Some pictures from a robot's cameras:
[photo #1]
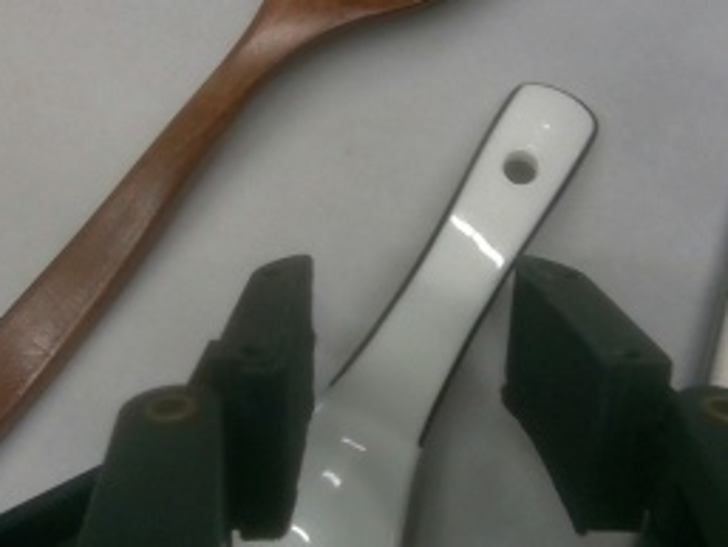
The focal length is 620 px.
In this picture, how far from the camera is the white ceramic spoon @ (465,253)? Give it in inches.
4.1 in
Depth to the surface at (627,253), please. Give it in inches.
4.5 in
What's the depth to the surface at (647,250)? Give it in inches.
4.5 in
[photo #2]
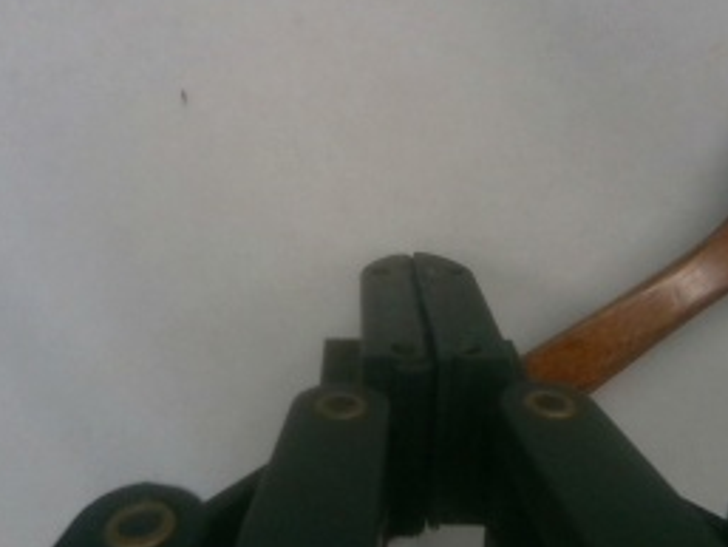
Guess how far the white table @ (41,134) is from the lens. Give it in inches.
5.1 in
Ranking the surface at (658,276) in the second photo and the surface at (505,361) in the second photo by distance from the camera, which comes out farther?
the surface at (658,276) in the second photo
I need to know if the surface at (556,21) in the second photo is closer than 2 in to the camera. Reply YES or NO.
NO
